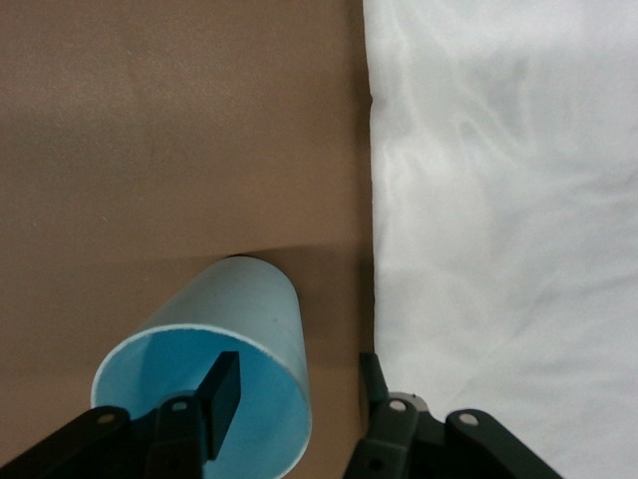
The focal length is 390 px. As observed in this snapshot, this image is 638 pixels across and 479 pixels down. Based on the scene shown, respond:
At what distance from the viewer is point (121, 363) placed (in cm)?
15.1

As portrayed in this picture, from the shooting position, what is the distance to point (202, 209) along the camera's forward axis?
19.3cm

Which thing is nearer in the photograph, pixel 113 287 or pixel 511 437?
pixel 511 437

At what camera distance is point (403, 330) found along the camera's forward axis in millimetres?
202

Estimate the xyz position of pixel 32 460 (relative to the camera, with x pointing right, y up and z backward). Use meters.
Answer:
(-0.069, -0.052, -0.092)

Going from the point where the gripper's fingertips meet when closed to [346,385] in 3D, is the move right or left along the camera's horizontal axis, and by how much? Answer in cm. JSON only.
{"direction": "right", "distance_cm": 2.5}

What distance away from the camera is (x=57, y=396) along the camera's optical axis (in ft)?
0.777

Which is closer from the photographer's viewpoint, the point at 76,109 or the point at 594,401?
the point at 76,109

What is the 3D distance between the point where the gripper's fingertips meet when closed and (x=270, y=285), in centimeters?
4.6

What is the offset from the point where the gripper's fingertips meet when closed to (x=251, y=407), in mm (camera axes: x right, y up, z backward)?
(-22, -13, -14)

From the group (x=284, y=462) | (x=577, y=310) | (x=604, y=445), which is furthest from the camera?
(x=604, y=445)

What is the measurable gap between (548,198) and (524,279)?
1.66 inches

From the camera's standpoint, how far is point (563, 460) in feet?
0.751

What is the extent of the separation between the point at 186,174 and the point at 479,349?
177 mm

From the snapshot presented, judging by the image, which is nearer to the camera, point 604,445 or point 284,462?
point 284,462

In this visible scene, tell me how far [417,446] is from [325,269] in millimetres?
110

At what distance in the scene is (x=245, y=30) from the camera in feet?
0.540

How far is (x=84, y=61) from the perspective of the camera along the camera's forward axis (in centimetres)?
17.0

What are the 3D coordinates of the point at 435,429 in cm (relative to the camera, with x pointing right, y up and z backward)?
(3.3, -5.4, -11.2)

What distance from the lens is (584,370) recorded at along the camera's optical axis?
21.0 centimetres

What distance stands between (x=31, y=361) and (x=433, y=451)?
238 mm

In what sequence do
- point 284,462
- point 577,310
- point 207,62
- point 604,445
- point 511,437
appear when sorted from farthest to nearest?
1. point 604,445
2. point 577,310
3. point 207,62
4. point 284,462
5. point 511,437

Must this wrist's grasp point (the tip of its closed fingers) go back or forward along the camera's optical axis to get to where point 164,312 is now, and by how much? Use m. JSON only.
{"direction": "back", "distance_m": 0.027}

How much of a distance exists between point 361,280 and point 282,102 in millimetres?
97

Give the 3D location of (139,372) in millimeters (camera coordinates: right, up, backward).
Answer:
(-78, -55, -164)

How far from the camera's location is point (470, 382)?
0.701 feet

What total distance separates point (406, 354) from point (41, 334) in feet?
0.682
